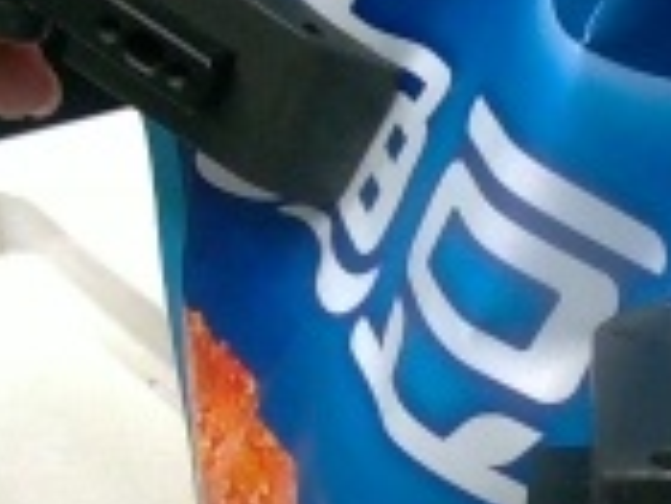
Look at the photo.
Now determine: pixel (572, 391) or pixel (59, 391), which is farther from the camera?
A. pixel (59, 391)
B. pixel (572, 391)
A. pixel (59, 391)
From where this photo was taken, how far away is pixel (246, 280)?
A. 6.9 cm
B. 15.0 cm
B. 15.0 cm
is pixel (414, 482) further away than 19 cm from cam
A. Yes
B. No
B. No
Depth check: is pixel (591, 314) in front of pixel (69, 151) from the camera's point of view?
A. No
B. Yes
B. Yes
